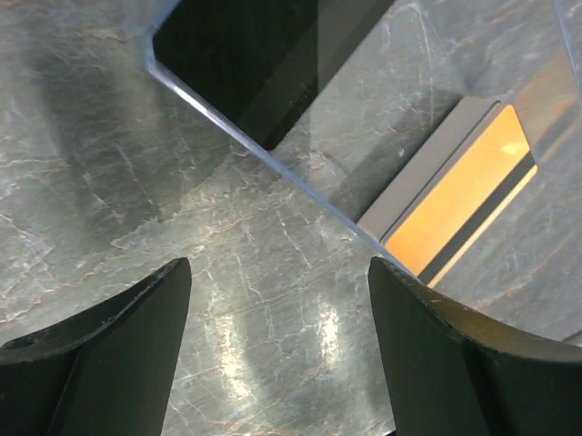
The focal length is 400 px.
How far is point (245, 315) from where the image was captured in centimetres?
20.2

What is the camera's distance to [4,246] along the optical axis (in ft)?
0.45

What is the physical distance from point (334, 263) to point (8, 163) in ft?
0.50

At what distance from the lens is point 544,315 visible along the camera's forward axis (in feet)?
1.22

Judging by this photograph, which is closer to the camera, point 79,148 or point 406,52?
point 79,148

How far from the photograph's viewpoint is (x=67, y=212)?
14.1 cm

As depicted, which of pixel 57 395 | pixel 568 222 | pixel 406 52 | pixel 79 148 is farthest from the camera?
pixel 568 222

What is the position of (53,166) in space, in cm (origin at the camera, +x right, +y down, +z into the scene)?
(-8.1, -1.8, 13.3)

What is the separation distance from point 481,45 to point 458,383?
177 mm

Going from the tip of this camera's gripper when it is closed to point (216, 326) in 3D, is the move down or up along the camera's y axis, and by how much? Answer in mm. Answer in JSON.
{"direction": "down", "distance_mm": 36}

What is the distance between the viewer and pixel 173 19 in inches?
5.01

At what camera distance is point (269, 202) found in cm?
17.8

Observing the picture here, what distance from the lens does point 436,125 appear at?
203 mm

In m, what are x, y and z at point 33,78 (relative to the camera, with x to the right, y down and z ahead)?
(-0.080, -0.043, 0.119)

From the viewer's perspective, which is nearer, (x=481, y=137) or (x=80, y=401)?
(x=80, y=401)

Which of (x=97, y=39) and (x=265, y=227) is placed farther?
(x=265, y=227)

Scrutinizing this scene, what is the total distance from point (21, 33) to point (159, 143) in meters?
0.05

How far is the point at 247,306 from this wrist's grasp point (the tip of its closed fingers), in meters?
0.06

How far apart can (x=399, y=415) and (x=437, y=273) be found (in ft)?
0.36

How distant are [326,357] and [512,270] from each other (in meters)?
0.17

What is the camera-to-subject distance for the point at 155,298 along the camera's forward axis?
0.11 metres

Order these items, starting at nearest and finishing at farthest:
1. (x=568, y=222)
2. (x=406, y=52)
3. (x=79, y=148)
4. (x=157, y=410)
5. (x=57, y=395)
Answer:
(x=57, y=395) < (x=157, y=410) < (x=79, y=148) < (x=406, y=52) < (x=568, y=222)

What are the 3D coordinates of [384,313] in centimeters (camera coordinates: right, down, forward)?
(3.0, 3.1, 12.8)

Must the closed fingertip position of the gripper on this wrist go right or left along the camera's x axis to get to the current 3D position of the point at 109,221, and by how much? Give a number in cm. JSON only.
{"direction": "left", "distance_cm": 6.5}

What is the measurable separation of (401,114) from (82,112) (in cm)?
13.7

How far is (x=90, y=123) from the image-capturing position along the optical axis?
13.2 cm

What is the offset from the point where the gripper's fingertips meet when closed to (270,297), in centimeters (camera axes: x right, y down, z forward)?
(-0.6, 2.2, 5.5)
